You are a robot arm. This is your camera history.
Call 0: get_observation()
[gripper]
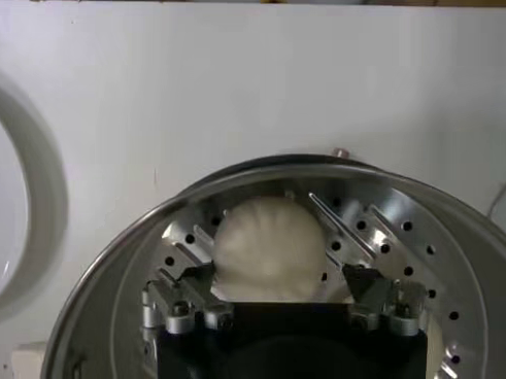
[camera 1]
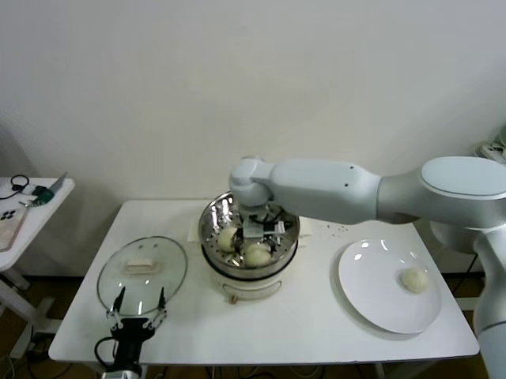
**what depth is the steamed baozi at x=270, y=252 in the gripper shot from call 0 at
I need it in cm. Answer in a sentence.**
The camera is 20.0cm from the steamed baozi at x=270, y=252 in the gripper shot from call 0.

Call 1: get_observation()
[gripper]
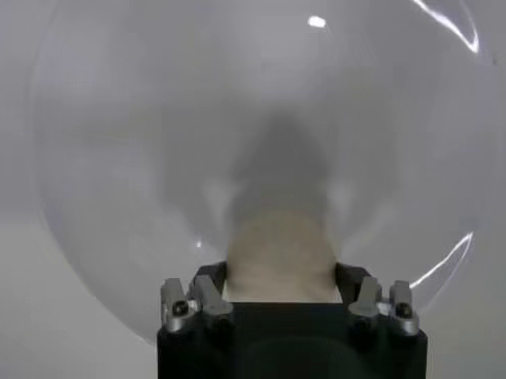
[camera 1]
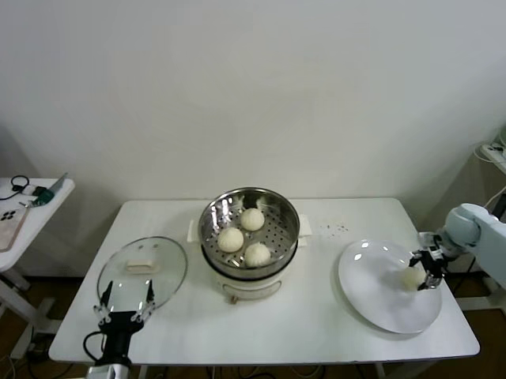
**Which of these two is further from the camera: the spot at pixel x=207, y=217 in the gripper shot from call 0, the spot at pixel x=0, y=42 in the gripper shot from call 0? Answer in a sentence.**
The spot at pixel x=0, y=42 in the gripper shot from call 0 is deeper.

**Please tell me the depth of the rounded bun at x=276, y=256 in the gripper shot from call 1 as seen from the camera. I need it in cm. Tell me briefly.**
23.0cm, roughly.

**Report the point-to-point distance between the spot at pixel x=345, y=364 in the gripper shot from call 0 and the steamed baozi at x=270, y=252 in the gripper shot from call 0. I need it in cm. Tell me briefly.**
Looks like 8.5cm.

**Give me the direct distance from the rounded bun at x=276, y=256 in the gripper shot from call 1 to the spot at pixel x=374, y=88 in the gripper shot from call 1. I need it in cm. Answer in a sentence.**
The distance is about 14.3cm.

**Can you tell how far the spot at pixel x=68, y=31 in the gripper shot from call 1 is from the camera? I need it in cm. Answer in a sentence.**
Its depth is about 22.5cm.

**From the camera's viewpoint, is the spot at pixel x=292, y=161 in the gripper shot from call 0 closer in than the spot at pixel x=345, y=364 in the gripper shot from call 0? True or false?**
False

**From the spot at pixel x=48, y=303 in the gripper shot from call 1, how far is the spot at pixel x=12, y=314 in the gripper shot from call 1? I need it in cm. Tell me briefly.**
Roughly 2.6cm in a straight line.

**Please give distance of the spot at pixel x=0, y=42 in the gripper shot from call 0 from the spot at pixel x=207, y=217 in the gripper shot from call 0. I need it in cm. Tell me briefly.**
Roughly 33.0cm.

